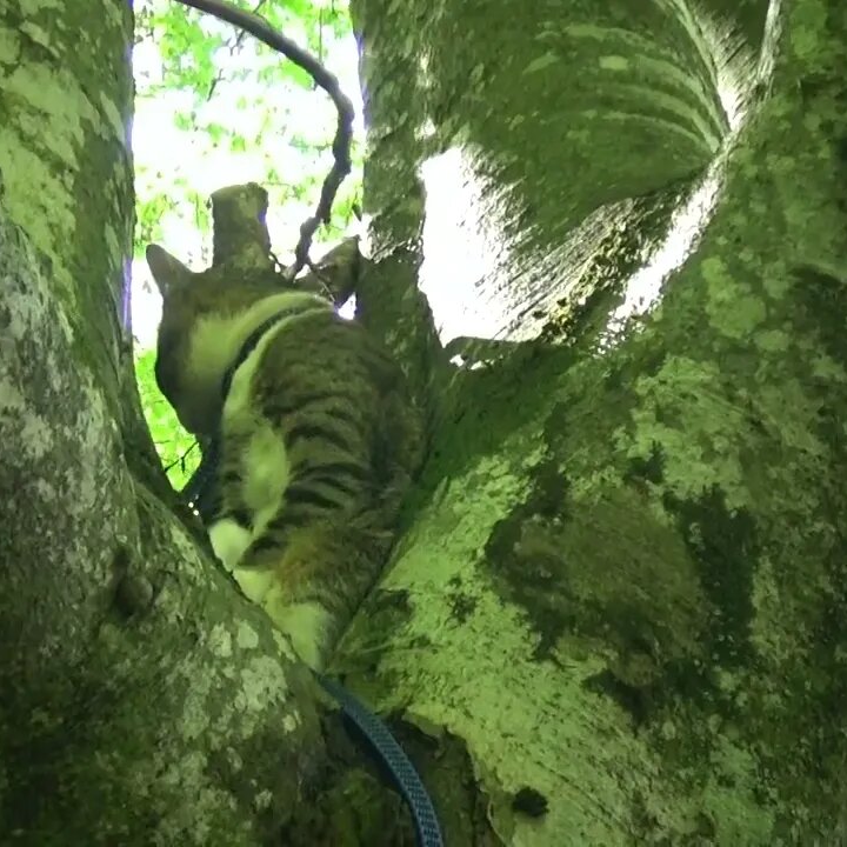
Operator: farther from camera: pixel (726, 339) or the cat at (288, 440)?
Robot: cat at (288, 440)
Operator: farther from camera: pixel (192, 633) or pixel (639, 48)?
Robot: pixel (639, 48)
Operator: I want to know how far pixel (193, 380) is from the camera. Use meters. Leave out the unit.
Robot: 2.31
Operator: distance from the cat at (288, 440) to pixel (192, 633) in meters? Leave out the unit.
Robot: 0.93
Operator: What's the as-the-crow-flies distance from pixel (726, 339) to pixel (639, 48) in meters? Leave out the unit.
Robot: 0.49
